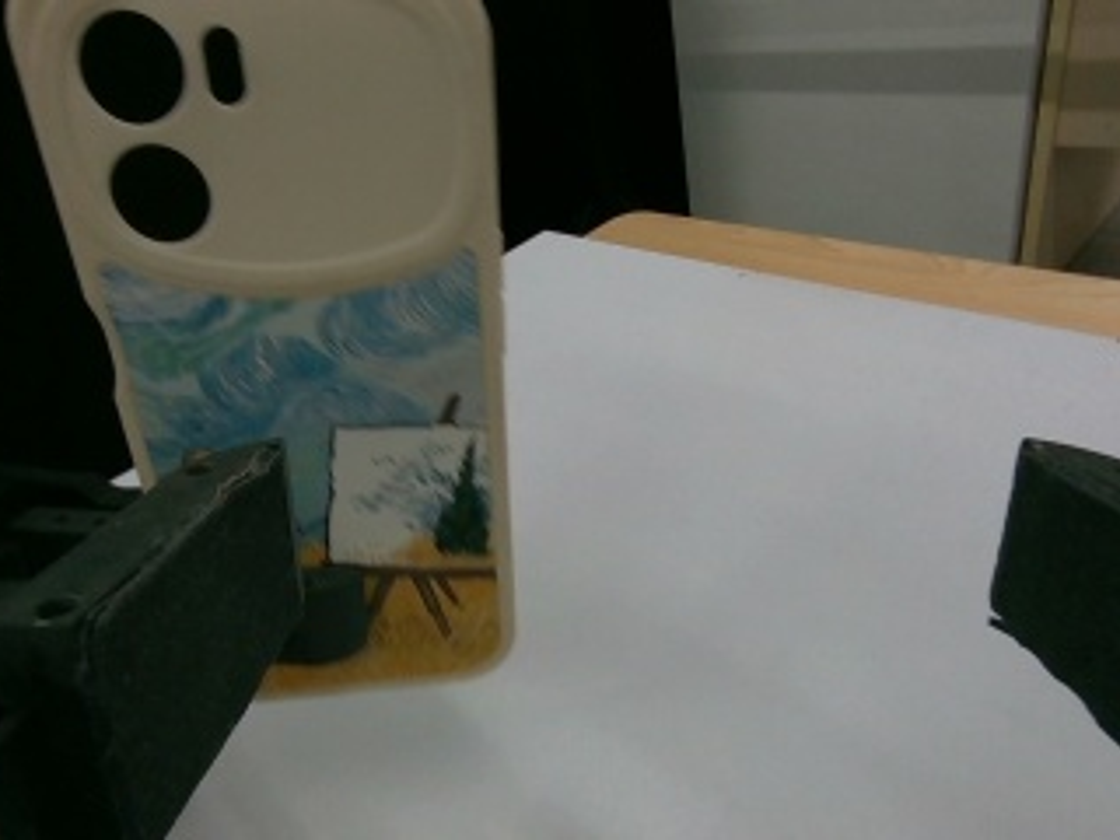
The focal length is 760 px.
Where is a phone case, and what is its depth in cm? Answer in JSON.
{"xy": [264, 131], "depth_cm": 13.4}
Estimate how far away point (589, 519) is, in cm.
33.6
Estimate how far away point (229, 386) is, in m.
0.154
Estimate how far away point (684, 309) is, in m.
0.472
